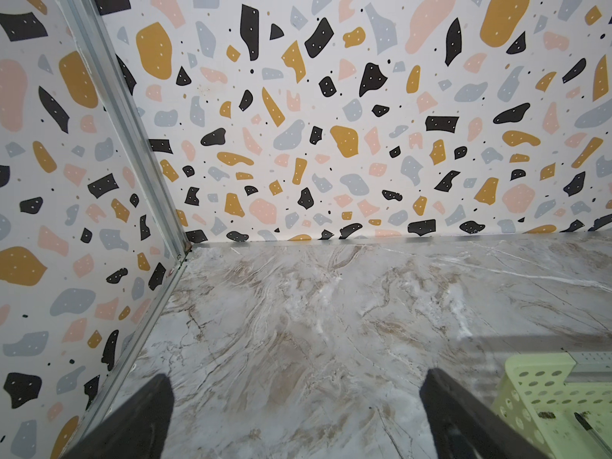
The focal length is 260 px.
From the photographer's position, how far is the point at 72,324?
0.327 metres

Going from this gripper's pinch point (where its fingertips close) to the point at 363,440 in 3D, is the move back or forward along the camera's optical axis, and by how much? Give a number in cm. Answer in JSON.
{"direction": "forward", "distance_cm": 17.2}

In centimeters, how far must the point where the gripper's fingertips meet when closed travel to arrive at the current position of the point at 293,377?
25.5

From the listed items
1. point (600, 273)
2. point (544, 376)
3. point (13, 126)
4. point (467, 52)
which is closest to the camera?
point (544, 376)

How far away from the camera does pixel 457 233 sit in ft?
1.806

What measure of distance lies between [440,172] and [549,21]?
0.217 meters

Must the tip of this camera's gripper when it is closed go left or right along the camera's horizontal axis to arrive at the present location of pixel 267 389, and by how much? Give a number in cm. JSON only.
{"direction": "left", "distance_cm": 4.4}

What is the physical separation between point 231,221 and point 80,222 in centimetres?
25.0

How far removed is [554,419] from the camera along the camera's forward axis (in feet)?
0.889

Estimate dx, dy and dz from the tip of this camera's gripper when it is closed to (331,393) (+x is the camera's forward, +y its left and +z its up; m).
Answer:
(0.210, -0.033, -0.128)

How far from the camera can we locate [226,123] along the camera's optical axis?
17.23 inches

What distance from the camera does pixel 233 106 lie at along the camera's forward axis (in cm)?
42.4

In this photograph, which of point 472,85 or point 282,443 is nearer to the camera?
point 282,443

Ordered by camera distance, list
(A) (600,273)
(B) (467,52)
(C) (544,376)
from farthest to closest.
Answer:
(A) (600,273)
(B) (467,52)
(C) (544,376)

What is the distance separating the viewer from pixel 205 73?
398 millimetres

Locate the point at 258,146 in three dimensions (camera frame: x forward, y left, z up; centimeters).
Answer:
(45.9, 8.5, 13.6)

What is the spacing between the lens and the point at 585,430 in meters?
0.261

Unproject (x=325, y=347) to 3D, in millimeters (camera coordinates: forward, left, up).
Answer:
(347, -26, -151)

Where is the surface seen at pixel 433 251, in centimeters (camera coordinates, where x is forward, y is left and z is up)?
(48.8, -23.6, -3.9)

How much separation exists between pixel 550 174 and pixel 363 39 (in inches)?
16.01

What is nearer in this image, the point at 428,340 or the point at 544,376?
the point at 544,376

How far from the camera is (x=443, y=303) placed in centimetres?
39.4

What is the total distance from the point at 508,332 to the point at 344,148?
0.351 meters

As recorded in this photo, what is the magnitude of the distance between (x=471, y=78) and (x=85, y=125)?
571 millimetres

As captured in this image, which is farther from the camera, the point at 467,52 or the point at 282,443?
the point at 467,52

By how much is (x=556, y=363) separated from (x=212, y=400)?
1.163 ft

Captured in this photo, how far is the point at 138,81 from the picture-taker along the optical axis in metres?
0.402
